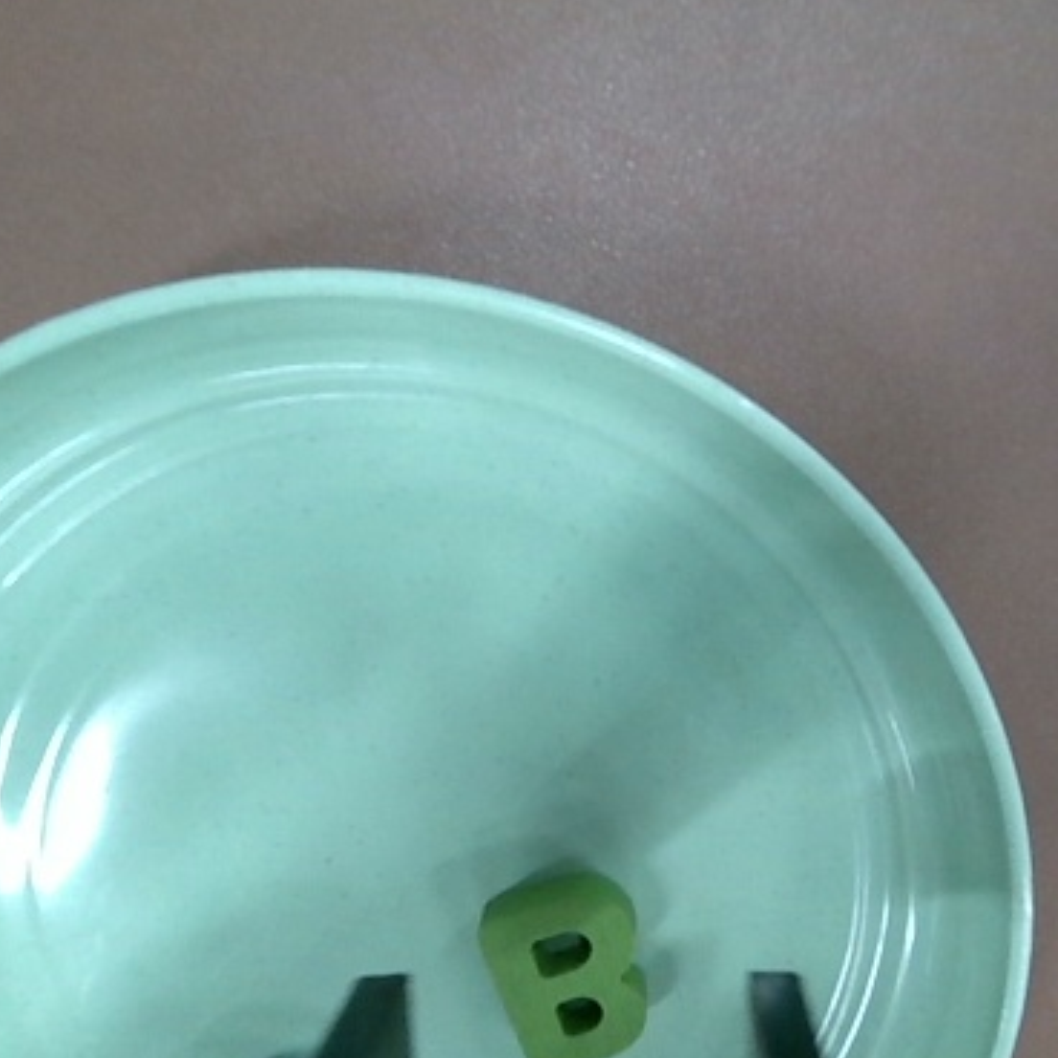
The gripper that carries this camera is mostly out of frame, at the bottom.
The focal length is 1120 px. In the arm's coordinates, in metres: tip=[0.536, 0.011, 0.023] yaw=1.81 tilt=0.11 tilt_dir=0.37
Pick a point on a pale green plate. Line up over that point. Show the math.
Pale green plate: pixel (159, 590)
Going straight down, the gripper lands at: (580, 968)
Gap right in the picture ≈ -0.063 m
Gap up in the picture ≈ 0.063 m
Picture right, in the arm's axes = (cos(yaw), sin(yaw)) = (cos(1.81), sin(1.81)) = (-0.237, 0.972)
Picture up, in the arm's axes = (-sin(yaw), cos(yaw)) = (-0.972, -0.237)
Move = gap right × picture right + gap up × picture up = -0.063 × (-0.237, 0.972) + 0.063 × (-0.972, -0.237) = (-0.046, -0.076) m
Goal = tip + move = (0.536, 0.011) + (-0.046, -0.076) = (0.490, -0.065) m
Length of the move = √((-0.046)² + (-0.076)²) = 0.089 m
Lined up to begin with (within 0.02 m)? 0.089 ≥ 0.02, so no
